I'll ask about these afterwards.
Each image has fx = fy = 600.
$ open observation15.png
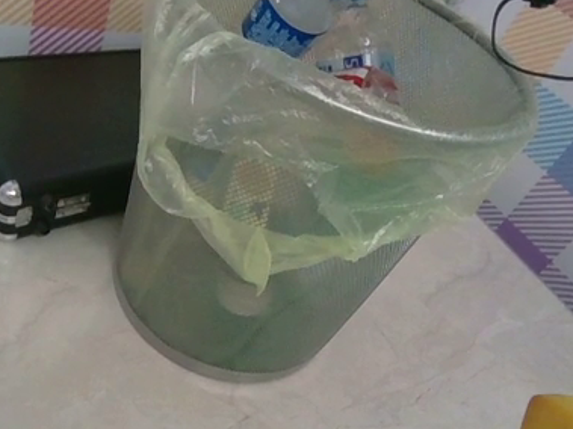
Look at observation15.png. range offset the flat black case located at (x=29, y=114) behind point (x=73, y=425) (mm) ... 125
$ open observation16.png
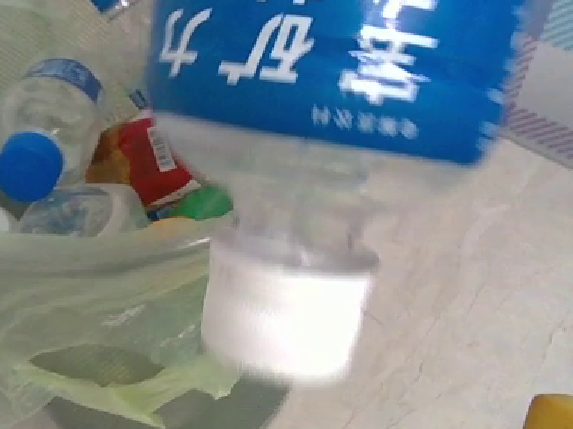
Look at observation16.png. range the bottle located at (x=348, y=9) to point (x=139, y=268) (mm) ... 142
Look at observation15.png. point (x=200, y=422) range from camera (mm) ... 455
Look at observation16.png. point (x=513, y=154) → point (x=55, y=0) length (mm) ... 506
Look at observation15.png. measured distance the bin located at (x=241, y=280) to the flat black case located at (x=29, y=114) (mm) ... 285
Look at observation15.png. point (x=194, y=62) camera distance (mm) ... 298
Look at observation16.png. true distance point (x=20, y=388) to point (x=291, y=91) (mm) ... 227
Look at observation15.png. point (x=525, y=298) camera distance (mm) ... 752
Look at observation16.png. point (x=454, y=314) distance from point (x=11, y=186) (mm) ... 392
